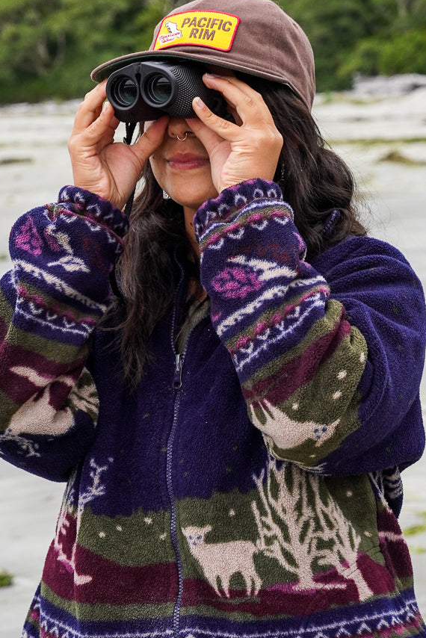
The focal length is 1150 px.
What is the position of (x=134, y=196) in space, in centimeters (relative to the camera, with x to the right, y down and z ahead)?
(-12, -19, 177)

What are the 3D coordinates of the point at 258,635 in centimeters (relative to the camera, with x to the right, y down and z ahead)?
(5, 38, 141)

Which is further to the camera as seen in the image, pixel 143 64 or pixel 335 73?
pixel 335 73

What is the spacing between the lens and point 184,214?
1.68m

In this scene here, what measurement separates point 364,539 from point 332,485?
7cm

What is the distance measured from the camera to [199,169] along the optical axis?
156cm

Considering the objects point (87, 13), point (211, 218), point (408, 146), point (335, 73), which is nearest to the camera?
point (211, 218)

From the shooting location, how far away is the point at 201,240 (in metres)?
1.42

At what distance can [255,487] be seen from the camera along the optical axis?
1434 millimetres

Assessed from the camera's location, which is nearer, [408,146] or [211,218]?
[211,218]

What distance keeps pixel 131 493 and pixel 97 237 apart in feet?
1.09

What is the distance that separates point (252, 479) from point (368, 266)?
1.04 ft

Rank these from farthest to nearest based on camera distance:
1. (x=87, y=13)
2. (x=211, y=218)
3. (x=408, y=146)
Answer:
(x=87, y=13) → (x=408, y=146) → (x=211, y=218)

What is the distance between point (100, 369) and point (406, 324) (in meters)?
0.42

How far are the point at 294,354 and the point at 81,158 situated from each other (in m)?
0.44

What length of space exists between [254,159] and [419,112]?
66.2ft

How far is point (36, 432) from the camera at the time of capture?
59.3 inches

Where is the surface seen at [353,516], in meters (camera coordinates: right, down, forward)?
(0.17, 0.24, 1.45)

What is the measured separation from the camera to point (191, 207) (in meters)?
1.58

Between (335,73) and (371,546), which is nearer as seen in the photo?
(371,546)

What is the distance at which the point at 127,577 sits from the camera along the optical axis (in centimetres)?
146

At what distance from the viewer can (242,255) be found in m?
1.39

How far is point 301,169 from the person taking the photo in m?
1.57
